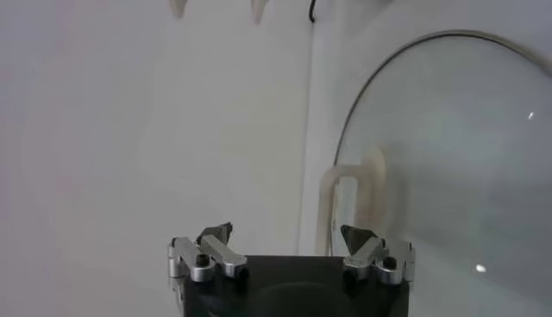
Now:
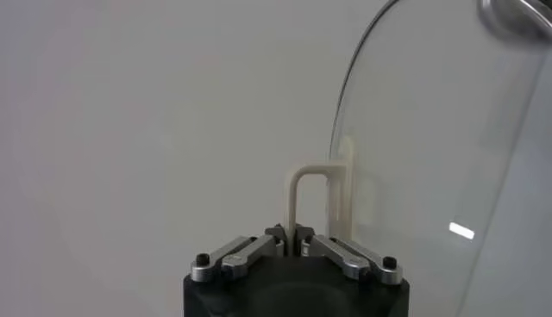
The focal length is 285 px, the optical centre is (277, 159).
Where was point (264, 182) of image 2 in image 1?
[59, 171]
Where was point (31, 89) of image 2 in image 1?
out of view
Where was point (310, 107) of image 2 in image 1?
[100, 86]
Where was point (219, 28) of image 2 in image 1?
out of view
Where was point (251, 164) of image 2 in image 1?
[40, 154]
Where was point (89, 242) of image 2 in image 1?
out of view
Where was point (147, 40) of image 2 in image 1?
out of view
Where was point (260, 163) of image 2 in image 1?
[52, 151]
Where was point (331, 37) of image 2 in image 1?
[112, 16]
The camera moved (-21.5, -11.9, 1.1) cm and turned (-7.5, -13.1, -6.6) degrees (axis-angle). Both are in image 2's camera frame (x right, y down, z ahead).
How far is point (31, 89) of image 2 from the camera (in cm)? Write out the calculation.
Same point in image 1: out of view, so can't triangulate
Depth by eye: about 48.3 cm
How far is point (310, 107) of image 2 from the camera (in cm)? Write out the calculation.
Same point in image 1: (100, 86)
Lens distortion: small
With the camera's turn undone = (100, 86) rotated by (7.5, 13.1, 6.6) degrees = (185, 39)
Parallax in x = 185 - 310 = -125 px
Pixels from centre = 185 - 277 = -92 px
Depth = (focal length * move right - pixels from centre * move ahead) / parallax = (285 * (-21.5) - (-92) * 1.1) / (-125) = (-6127.5 - (-101.2)) / (-125) = -6026.3 / (-125) = 48.2 cm
